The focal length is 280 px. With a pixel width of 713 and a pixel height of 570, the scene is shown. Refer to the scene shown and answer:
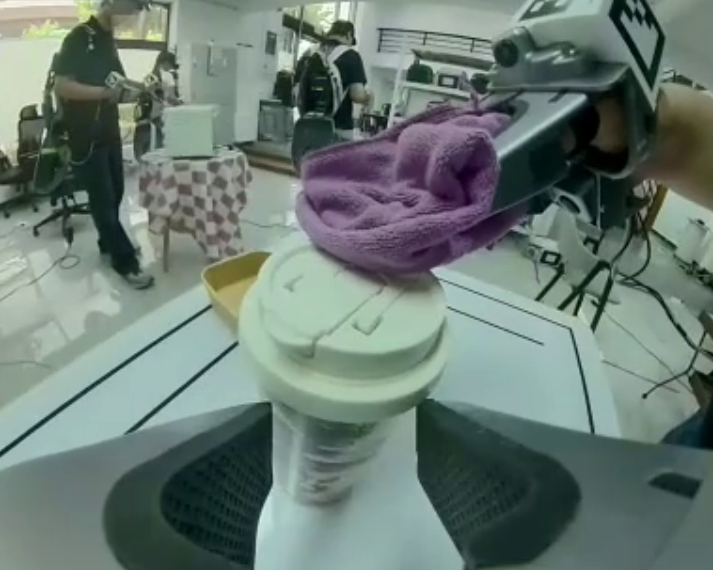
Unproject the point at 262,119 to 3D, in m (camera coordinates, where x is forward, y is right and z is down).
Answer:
(4.787, -1.794, -3.175)

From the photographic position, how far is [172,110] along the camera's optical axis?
3.807 ft

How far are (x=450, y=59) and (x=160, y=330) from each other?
397.6 centimetres

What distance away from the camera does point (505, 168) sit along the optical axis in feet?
0.392

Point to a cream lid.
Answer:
(345, 324)

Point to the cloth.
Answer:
(409, 196)

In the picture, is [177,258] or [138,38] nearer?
[177,258]

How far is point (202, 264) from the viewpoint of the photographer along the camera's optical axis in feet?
5.963

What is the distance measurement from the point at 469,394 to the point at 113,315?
177.9 cm

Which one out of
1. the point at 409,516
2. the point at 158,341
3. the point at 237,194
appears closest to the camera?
the point at 409,516

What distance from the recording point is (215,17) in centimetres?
316.5

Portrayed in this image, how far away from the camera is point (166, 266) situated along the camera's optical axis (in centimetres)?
167.3

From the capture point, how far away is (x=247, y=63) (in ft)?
13.143

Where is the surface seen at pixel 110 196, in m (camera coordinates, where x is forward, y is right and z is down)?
(1.286, -1.434, -0.501)

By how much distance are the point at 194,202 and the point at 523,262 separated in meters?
3.105

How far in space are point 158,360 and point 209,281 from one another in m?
0.128

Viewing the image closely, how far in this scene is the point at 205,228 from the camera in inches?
57.68

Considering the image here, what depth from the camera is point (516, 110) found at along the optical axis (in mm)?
138

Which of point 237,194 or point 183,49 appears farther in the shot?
point 183,49
